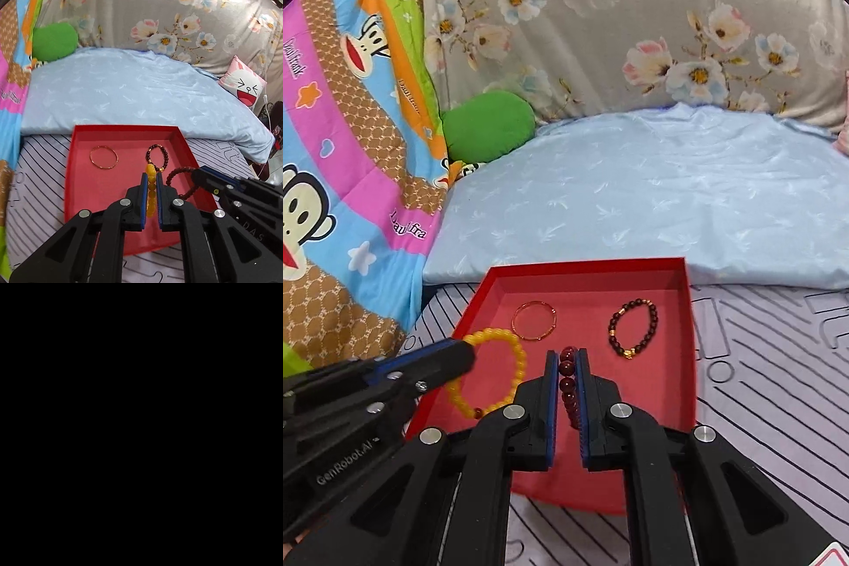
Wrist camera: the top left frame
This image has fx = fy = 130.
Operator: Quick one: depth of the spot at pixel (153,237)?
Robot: approximately 7.1 inches
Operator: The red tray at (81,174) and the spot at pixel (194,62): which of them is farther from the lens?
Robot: the spot at pixel (194,62)
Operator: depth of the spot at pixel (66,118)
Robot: approximately 10.8 inches
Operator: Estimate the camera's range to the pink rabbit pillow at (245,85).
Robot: approximately 28.8 inches
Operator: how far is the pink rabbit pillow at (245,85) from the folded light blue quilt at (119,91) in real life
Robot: approximately 38.0 inches
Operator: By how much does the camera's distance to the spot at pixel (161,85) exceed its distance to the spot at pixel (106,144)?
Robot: approximately 8.2 inches
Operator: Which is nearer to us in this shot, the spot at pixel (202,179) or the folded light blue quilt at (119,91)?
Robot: the spot at pixel (202,179)
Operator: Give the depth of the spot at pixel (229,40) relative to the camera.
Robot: approximately 26.5 inches
